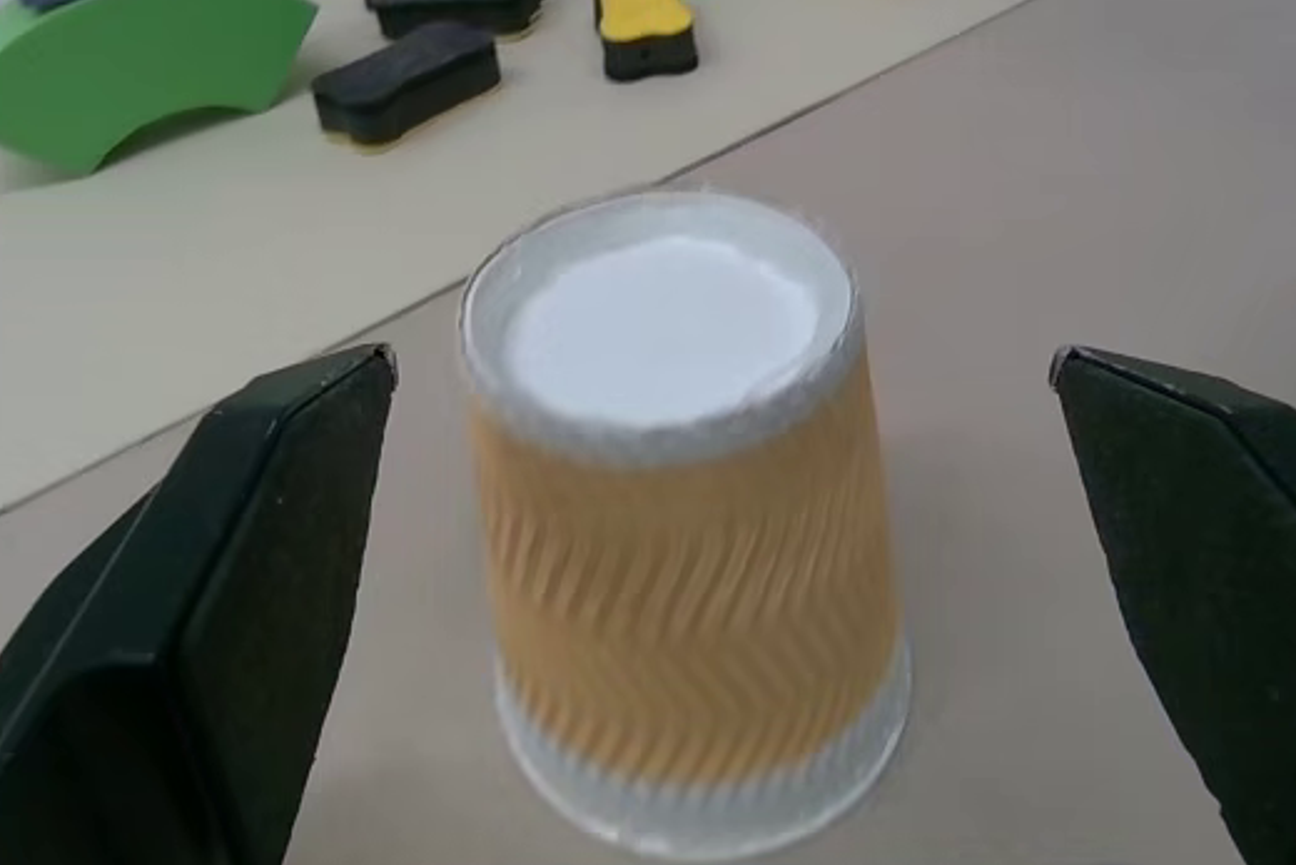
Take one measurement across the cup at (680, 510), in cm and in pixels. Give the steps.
Physical span ≈ 10.0 cm
Edges: (641, 192), (724, 857)
Span in pixels = √((724 - 641)² + (857 - 192)²) = 670 px
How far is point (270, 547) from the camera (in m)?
0.070
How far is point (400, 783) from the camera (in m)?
0.161
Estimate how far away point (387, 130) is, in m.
0.345
